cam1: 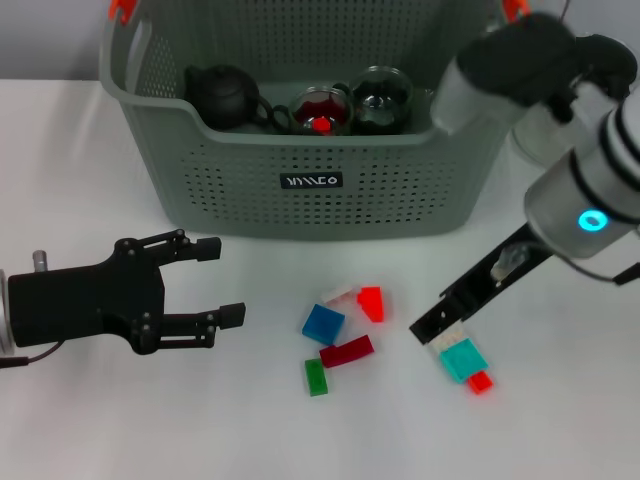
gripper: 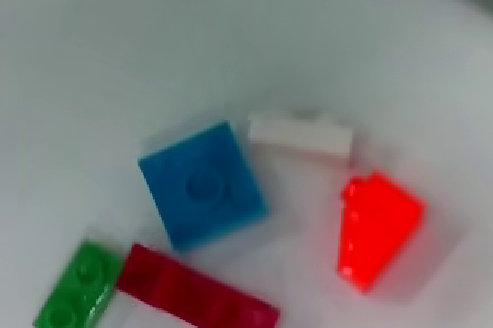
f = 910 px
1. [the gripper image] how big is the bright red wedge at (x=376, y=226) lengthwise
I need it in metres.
0.030
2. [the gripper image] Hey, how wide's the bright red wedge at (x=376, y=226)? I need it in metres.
0.021
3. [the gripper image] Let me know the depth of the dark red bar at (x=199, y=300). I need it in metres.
0.276
